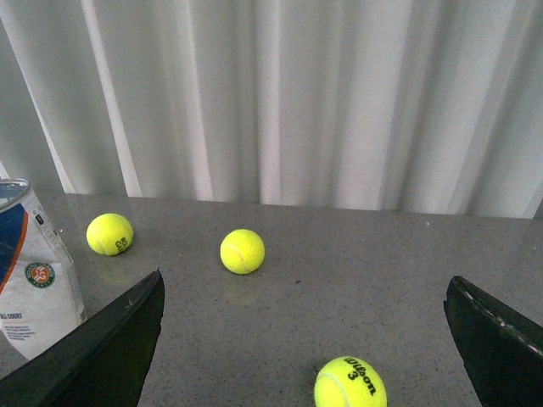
How far should I advance the hand so its fingertips are level with the can?
(A) 16.1 centimeters
(B) 8.0 centimeters
Answer:
A
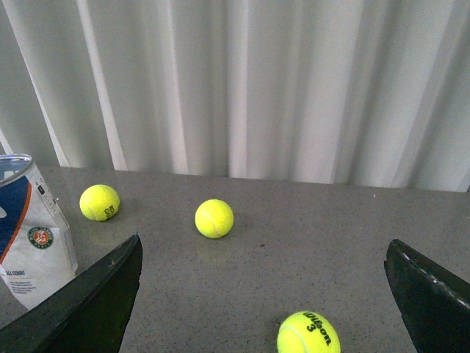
How far should I advance the hand so its fingertips are level with the can?
(A) 49.3 centimeters
(B) 16.2 centimeters
(C) 28.2 centimeters
(D) 9.3 centimeters
Answer:
B
